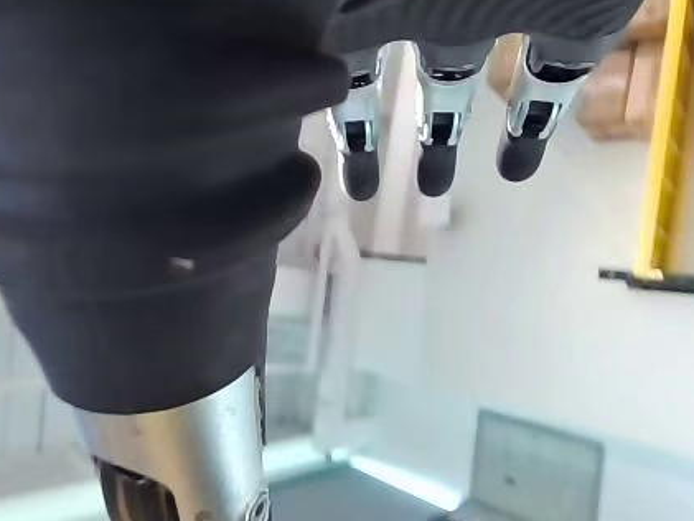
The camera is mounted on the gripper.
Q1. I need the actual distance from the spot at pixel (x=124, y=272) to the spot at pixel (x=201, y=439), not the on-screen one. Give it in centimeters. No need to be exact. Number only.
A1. 3

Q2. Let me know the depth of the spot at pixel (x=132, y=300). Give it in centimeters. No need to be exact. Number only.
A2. 6

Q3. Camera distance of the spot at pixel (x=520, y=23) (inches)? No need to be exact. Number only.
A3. 3

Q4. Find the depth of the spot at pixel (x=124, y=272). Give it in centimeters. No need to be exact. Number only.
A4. 5

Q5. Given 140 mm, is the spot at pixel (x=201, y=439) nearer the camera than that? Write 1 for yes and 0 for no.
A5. 1

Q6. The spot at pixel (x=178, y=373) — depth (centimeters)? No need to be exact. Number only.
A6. 6

